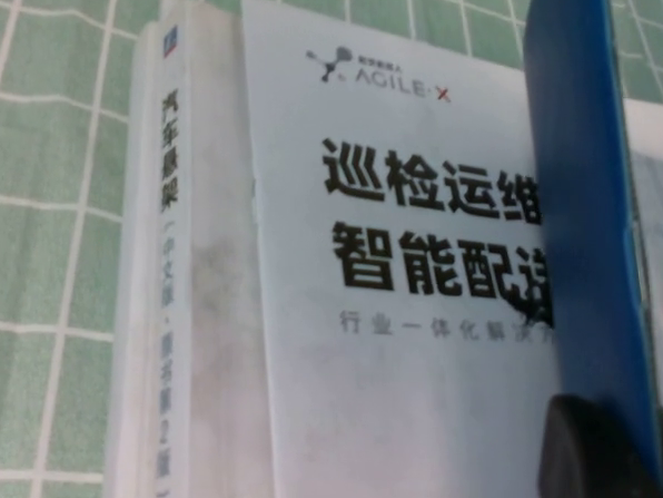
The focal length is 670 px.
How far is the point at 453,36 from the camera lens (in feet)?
1.37

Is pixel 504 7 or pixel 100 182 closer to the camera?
pixel 100 182

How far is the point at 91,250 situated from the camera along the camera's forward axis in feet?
0.83

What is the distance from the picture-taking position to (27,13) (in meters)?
0.29

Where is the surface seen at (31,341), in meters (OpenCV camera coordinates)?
(-0.102, 0.032, 0.230)

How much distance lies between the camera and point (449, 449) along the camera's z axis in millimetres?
153

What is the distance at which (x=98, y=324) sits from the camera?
24.0 centimetres

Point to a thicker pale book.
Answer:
(166,260)

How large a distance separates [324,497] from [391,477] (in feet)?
0.05

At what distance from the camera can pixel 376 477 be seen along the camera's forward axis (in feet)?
0.47

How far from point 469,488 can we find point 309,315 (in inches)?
2.07

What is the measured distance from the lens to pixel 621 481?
8.4cm

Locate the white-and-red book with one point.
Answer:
(405, 260)

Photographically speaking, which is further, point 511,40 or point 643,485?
point 511,40

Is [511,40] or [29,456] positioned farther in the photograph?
[511,40]

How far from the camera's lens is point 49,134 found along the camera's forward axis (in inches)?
10.66

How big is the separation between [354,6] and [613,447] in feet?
1.11

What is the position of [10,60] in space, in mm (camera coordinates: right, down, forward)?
(-133, -78, 281)
